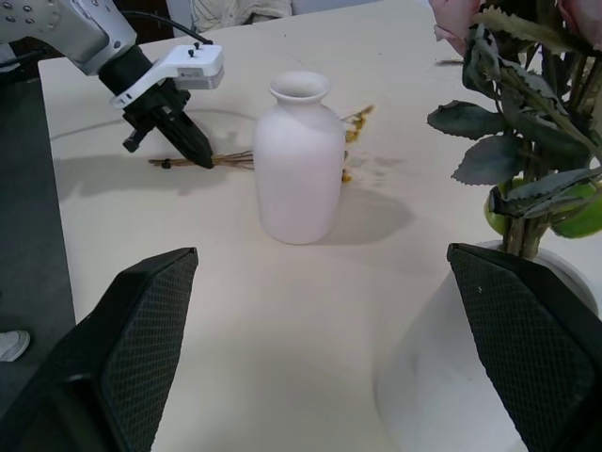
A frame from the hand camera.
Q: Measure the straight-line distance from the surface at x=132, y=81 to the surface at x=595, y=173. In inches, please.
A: roughly 14.2 in
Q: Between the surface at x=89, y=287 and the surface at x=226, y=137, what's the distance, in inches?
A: roughly 9.2 in
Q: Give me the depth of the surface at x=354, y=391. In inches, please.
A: roughly 9.8 in
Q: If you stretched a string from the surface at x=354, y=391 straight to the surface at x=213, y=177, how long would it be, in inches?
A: roughly 10.2 in
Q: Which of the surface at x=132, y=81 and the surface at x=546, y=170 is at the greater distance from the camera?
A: the surface at x=132, y=81
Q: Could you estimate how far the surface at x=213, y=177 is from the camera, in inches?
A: roughly 15.9 in
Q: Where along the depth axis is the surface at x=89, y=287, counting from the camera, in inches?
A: roughly 12.2 in
